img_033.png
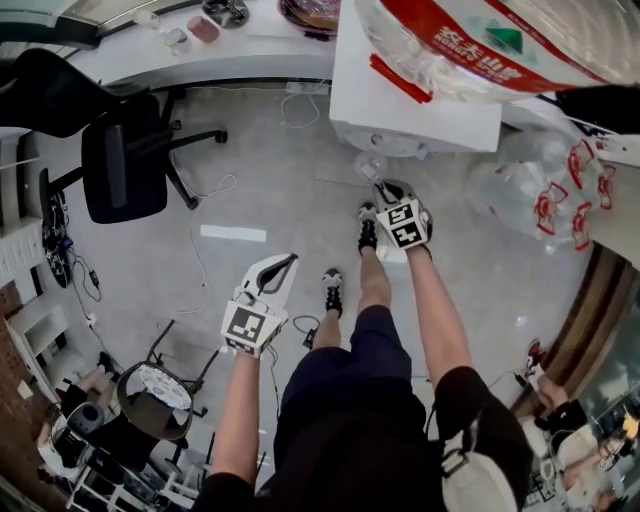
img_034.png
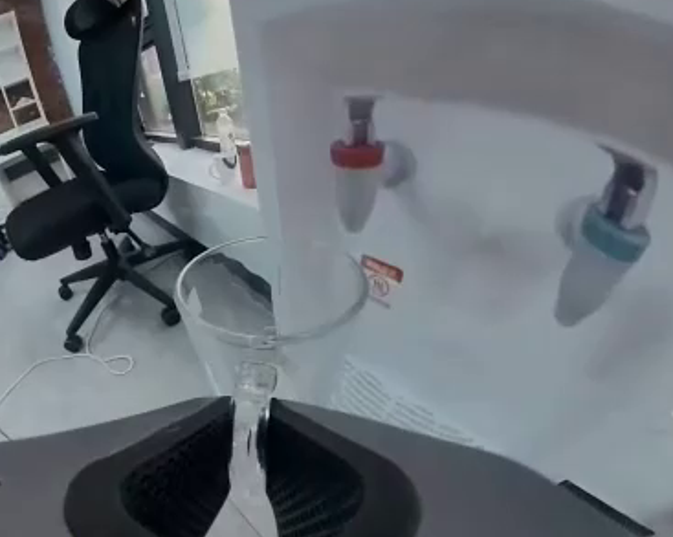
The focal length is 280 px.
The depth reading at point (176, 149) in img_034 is 129.7 centimetres.
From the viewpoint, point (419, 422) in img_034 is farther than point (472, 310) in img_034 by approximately 8.1 centimetres.
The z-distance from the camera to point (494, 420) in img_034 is 20.9 centimetres.
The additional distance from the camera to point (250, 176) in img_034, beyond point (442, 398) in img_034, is 58.8 centimetres.
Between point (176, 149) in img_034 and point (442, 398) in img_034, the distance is 164.2 centimetres.
